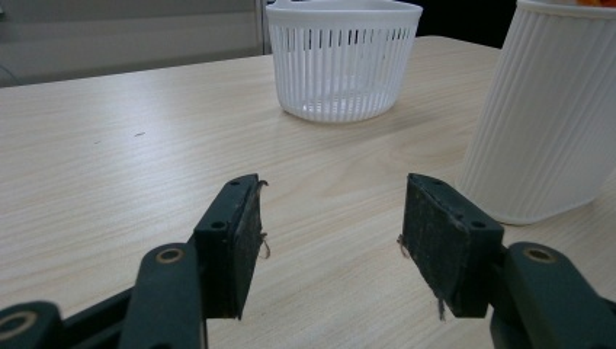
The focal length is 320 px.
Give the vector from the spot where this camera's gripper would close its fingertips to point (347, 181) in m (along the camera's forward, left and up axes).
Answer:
(0.115, -0.019, 0.003)

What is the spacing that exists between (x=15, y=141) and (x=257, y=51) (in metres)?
1.59

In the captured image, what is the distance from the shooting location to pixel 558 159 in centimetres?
16.5

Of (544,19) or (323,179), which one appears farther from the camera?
(323,179)

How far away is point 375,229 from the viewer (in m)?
0.19

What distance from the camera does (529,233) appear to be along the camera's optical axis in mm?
189

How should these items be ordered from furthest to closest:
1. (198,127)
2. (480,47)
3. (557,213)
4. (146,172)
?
(480,47)
(198,127)
(146,172)
(557,213)

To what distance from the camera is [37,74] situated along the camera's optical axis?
1283 mm

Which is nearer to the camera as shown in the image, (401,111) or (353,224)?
(353,224)

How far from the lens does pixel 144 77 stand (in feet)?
1.35

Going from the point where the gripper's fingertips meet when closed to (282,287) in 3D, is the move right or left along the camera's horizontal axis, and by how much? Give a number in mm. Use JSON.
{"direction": "left", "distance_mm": 22}

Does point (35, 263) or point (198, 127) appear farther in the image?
point (198, 127)

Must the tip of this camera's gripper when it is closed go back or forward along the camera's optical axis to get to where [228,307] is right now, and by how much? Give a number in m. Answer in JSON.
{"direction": "back", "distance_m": 0.039}

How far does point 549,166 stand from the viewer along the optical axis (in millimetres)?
168

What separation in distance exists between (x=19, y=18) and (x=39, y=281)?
153.9 centimetres

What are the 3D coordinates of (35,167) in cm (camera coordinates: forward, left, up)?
(23.1, 20.2, 0.5)

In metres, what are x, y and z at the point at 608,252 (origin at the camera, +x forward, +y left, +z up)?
(0.178, -0.170, -0.044)

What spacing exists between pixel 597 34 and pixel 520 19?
0.03 meters

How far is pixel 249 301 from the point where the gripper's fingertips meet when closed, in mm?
70

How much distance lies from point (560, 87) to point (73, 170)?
0.30 metres

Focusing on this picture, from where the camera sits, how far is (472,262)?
2.79 inches

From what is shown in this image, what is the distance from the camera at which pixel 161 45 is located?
146.2 cm

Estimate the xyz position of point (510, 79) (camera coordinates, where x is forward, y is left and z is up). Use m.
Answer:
(0.159, -0.103, 0.049)

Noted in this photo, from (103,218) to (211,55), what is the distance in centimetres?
159.6

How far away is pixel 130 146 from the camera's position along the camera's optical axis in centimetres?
26.2

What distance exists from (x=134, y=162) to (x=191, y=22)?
1.48 m

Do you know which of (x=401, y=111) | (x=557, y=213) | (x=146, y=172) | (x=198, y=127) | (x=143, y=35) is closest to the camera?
(x=557, y=213)
